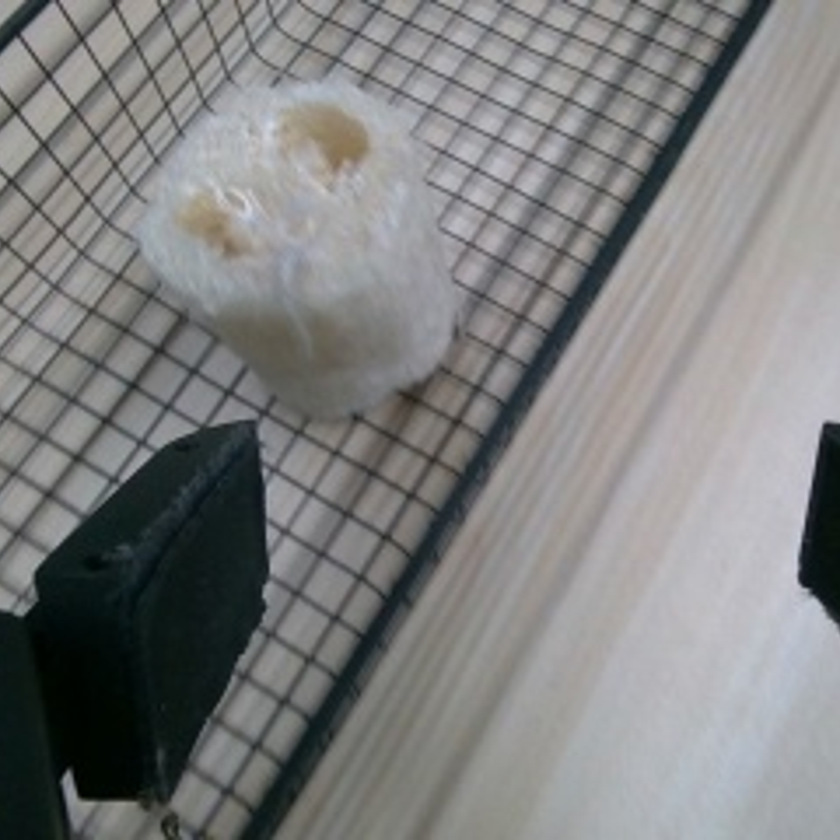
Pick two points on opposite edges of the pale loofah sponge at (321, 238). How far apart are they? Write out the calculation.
True size ≈ 5.7 cm
Edge pixels: (226, 340), (413, 142)
Size in the image = √((413 - 226)² + (340 - 142)²) = 272 px
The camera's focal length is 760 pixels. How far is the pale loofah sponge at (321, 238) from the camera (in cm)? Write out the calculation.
Distance from the camera = focal length · true size / size in the image = 760 · 5.7 / 272 = 15.9 cm
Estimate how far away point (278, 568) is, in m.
0.214
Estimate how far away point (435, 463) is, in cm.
22.3
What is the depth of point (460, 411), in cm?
22.8
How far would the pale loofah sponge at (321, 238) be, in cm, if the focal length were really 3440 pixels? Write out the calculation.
Distance from the camera = focal length · true size / size in the image = 3440 · 5.7 / 272 = 72.1 cm
